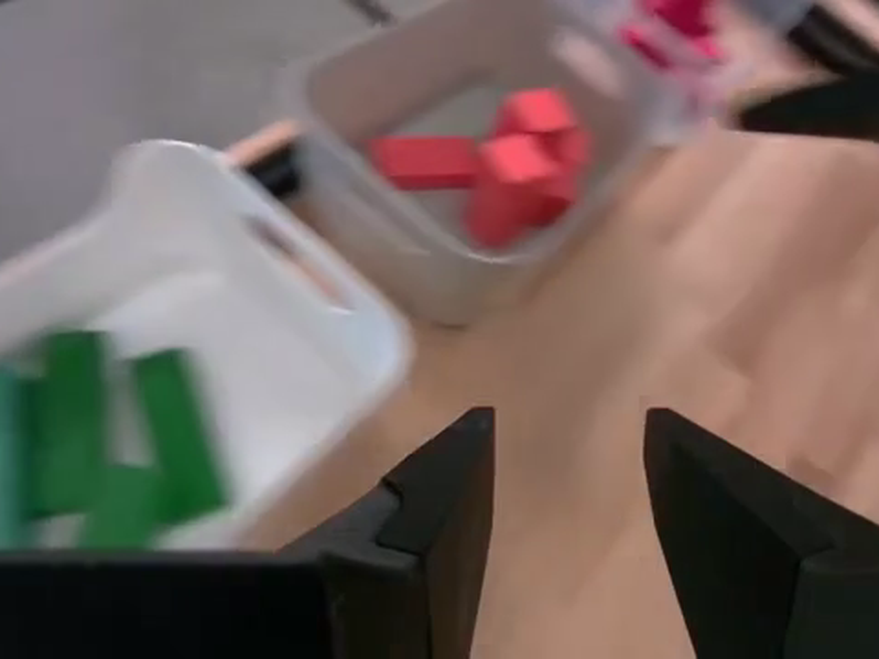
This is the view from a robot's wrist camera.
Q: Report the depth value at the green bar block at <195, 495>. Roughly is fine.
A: 24 centimetres.
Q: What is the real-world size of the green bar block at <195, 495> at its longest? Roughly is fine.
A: 7 centimetres.
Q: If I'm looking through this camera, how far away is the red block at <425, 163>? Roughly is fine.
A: 35 centimetres.
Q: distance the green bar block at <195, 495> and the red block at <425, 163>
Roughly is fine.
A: 21 centimetres.
